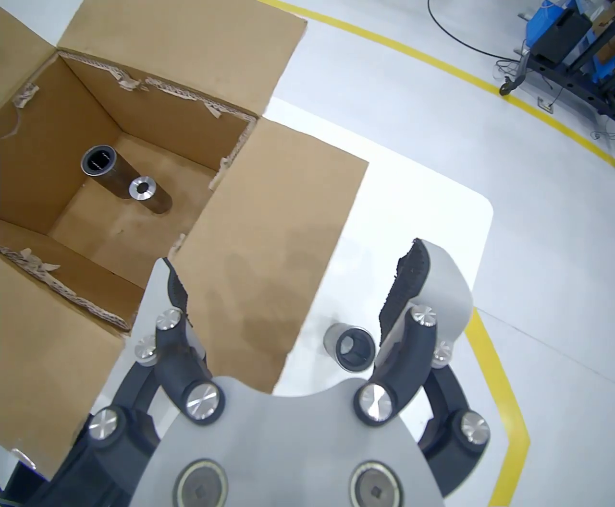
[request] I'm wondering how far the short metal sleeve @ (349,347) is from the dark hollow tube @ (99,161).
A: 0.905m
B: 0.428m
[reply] B
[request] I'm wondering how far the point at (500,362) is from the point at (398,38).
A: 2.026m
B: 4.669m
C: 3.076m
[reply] A
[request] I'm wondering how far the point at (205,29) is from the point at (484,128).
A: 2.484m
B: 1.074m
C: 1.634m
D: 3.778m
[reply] C
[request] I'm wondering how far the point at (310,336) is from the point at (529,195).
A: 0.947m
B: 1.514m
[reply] B
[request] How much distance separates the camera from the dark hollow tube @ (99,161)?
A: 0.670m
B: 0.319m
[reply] B
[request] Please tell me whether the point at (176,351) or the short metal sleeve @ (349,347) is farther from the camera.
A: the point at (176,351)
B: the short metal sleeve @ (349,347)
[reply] B
